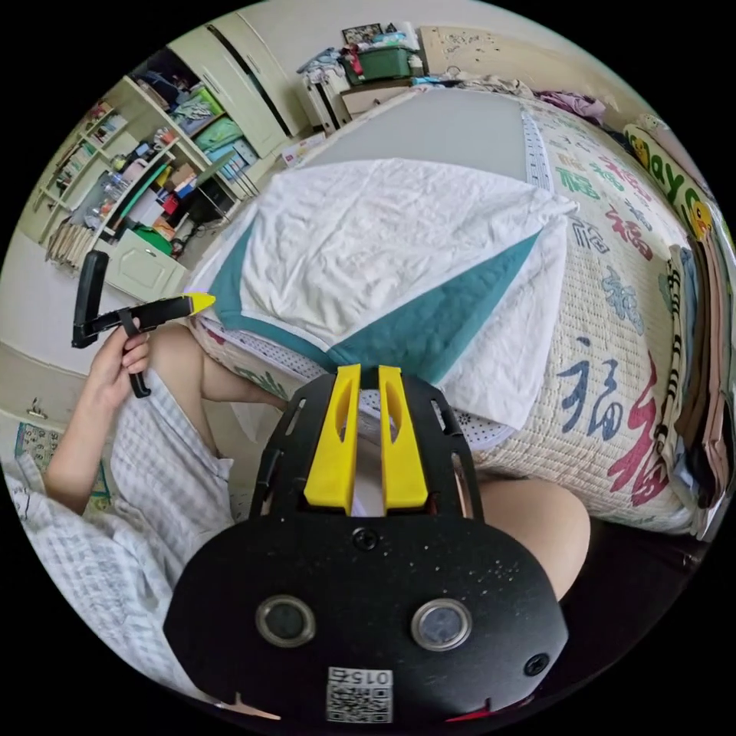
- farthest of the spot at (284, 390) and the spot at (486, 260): spot at (284, 390)
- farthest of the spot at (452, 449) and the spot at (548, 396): spot at (548, 396)
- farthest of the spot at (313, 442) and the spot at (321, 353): spot at (321, 353)
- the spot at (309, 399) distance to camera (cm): 9
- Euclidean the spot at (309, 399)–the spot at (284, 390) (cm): 28
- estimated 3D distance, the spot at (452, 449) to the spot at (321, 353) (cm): 17
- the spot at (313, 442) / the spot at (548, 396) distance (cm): 21
